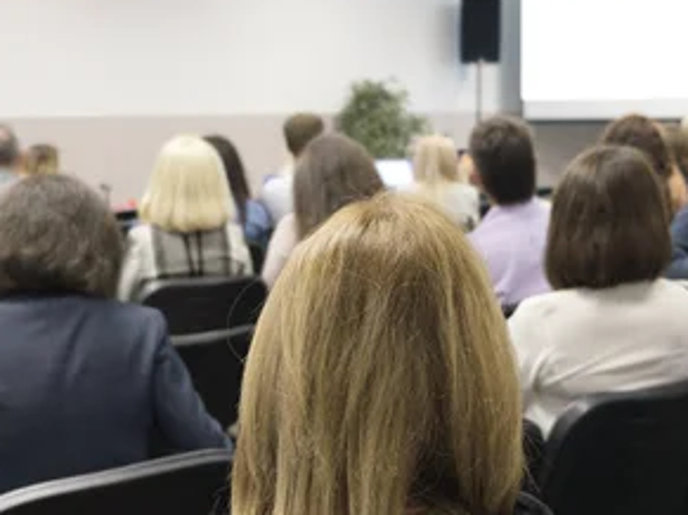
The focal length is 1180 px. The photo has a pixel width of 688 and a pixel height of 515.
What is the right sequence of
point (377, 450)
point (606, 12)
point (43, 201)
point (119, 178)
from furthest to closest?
point (606, 12), point (119, 178), point (43, 201), point (377, 450)

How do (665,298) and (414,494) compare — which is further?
(665,298)

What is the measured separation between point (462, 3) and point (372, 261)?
11.0m

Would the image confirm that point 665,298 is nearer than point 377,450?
No

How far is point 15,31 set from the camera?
9115 millimetres

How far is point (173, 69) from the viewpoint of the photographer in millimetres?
9961

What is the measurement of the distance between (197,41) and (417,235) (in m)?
9.33

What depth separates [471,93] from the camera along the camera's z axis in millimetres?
12012

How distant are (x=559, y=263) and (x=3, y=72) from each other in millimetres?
7370

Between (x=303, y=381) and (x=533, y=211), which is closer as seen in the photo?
(x=303, y=381)

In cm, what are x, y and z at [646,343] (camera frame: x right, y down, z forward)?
(66, 19, 258)

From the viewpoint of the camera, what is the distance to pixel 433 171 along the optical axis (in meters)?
5.05

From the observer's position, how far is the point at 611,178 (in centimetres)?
253

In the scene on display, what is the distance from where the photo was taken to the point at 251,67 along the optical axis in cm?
1044

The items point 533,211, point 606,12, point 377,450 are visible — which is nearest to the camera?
point 377,450

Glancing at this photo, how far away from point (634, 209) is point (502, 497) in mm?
1608

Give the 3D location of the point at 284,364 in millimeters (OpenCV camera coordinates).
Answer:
(-52, 94, 1030)

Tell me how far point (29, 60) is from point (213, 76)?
1684 millimetres

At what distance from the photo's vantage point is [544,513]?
1047 millimetres

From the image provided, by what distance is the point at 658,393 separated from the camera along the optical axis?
2.36 m

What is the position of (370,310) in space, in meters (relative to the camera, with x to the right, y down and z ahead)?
(0.02, 0.05, 1.00)

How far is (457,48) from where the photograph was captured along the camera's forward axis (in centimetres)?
1189

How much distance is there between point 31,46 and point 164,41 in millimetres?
1176
